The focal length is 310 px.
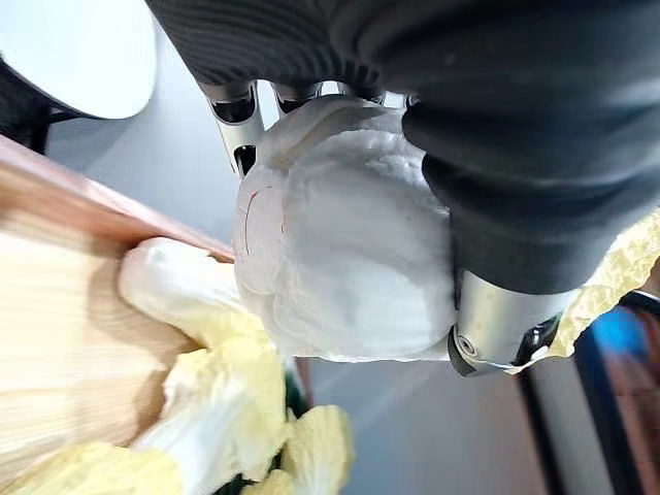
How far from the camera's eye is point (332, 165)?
0.283 ft

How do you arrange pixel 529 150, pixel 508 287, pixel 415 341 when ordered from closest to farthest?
1. pixel 529 150
2. pixel 508 287
3. pixel 415 341

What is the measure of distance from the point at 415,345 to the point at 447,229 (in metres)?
0.038

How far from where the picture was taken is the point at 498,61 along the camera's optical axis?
0.045 metres

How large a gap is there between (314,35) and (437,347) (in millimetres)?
93

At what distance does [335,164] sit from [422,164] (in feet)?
0.078

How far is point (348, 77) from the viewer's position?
9.4 centimetres

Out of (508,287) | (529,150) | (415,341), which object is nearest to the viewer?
(529,150)

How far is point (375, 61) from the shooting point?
6.1cm

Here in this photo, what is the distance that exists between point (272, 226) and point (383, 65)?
0.057m

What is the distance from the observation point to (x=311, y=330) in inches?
3.91

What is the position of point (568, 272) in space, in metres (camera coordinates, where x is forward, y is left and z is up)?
(0.067, -0.049, -0.003)

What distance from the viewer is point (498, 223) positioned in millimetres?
61

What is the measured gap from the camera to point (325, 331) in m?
0.096

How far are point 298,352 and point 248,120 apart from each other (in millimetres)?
95

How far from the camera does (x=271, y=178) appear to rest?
0.331 ft

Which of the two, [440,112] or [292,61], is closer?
[440,112]

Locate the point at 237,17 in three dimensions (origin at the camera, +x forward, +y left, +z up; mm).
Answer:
(67, 22, 51)

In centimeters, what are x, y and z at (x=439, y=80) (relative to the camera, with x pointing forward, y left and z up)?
(5.3, -1.7, 3.0)

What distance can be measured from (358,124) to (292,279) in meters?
0.052

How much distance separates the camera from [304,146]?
10.2cm

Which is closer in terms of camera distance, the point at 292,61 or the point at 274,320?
the point at 292,61
